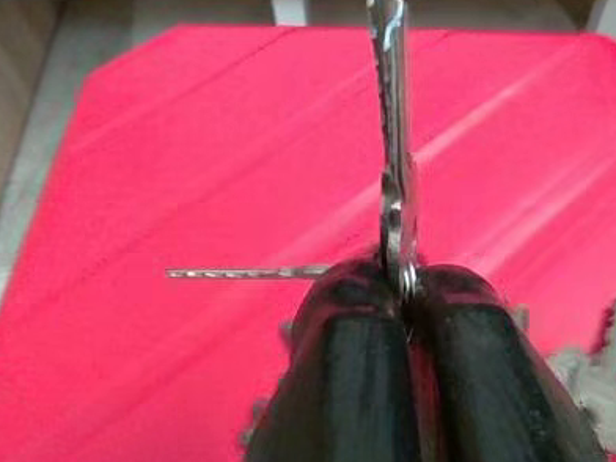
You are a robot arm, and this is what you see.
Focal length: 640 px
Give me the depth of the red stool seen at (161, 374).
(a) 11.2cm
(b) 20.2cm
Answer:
b
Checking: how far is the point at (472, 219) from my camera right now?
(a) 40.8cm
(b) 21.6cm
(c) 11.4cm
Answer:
b
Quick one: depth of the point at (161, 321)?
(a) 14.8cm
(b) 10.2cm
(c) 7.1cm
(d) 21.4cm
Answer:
d
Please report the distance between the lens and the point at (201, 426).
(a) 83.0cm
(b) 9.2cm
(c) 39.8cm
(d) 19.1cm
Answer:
d
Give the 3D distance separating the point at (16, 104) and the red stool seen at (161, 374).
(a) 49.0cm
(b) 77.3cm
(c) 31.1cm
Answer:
b
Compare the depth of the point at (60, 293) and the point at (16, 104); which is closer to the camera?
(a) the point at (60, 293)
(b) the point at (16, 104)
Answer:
a
